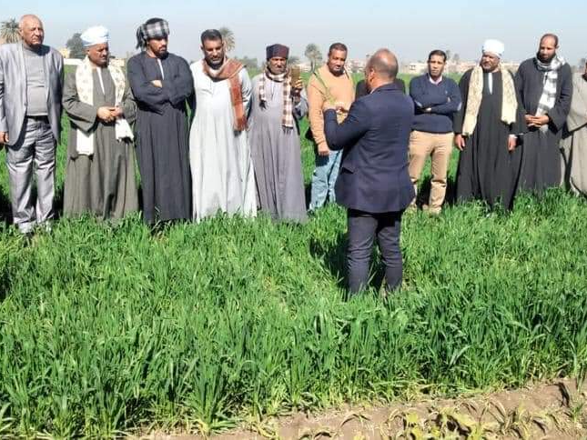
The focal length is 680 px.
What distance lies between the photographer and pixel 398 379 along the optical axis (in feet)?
11.0

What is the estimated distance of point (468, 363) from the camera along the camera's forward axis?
3.42 m

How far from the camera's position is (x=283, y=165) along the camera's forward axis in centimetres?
611

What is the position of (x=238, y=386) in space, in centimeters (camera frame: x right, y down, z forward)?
(-25, 77, 313)

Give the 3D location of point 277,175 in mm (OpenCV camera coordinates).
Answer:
(-148, -397, 6120)

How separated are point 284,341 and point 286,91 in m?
3.26

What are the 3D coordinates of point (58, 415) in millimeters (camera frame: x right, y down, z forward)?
(-981, 819, 2831)

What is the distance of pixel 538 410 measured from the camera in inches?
129

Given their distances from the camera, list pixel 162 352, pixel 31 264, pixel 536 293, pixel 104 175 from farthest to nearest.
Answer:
pixel 104 175
pixel 31 264
pixel 536 293
pixel 162 352

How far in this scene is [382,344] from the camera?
10.9ft

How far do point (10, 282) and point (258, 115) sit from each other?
2.71 m

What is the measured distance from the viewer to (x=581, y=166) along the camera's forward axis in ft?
23.3

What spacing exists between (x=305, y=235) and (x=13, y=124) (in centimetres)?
251

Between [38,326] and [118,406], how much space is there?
714mm

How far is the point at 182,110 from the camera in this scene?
5.74 metres

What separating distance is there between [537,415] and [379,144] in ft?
5.51

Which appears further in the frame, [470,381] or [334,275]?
[334,275]

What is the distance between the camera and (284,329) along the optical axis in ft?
11.1

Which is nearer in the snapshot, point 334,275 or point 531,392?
point 531,392

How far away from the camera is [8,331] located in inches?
126

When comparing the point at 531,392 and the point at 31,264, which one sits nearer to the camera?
the point at 531,392

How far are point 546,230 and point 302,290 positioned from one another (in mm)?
2506

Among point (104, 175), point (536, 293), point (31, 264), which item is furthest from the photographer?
point (104, 175)
